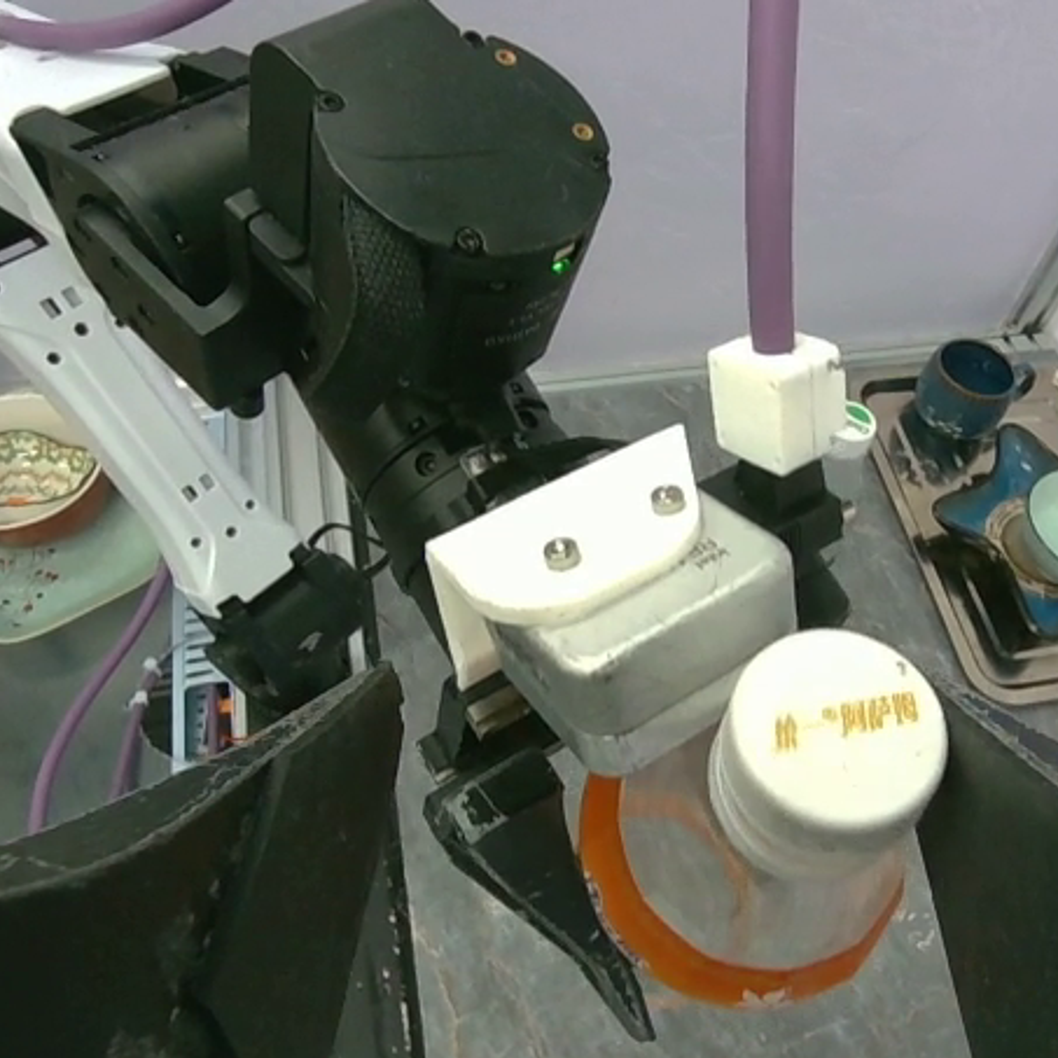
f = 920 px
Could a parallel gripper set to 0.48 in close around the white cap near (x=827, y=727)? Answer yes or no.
no
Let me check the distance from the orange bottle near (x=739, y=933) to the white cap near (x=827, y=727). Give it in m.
It's about 0.055 m.
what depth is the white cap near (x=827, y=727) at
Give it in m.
0.114 m or so.
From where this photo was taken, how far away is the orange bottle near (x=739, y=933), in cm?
Somewhere near 15.1 cm.
